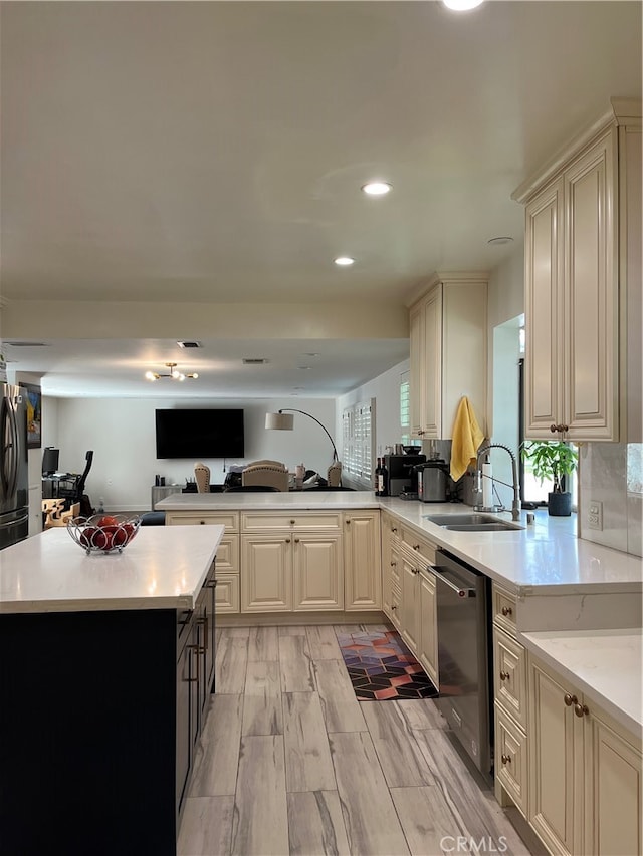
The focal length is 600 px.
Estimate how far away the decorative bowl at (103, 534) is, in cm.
242.2
